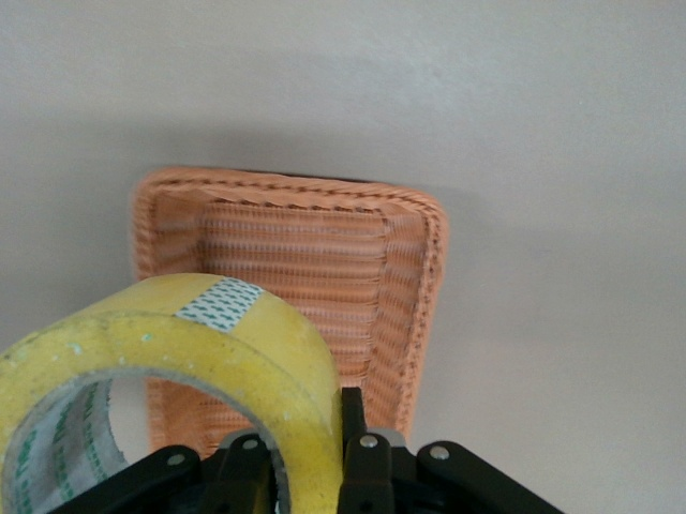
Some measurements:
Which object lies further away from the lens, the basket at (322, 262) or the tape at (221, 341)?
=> Farther: the basket
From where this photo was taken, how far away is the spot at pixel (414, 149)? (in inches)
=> Roughly 14.0in from the viewpoint.
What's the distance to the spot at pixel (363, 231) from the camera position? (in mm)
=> Approximately 378mm.
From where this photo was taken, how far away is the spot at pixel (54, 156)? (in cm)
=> 34.2cm or so.
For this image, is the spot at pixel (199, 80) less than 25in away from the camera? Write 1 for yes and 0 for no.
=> 1
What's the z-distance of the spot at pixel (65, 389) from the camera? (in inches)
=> Maybe 4.2in.
